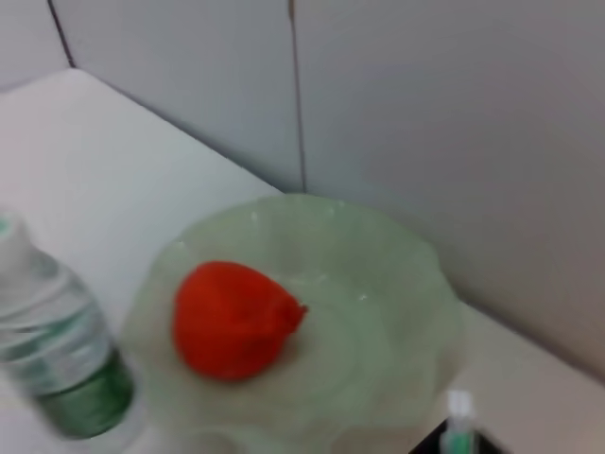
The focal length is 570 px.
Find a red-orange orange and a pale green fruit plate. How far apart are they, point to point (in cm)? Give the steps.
Red-orange orange: at (231, 316), depth ≈ 36.2 cm
Pale green fruit plate: at (379, 284), depth ≈ 43.4 cm
Difference in the image plane ≈ 10.4 cm
Depth difference = 43.4 - 36.2 = 7.2 cm
Total distance = sqrt(difference in the image plane^2 + depth difference^2) = sqrt(10.4^2 + 7.2^2) = 12.6 cm
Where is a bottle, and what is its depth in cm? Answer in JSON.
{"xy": [57, 350], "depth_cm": 29.2}
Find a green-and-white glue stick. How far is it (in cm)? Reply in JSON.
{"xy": [460, 426], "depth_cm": 25.9}
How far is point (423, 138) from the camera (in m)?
0.401
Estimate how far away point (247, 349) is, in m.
0.365
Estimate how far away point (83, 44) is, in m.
0.696
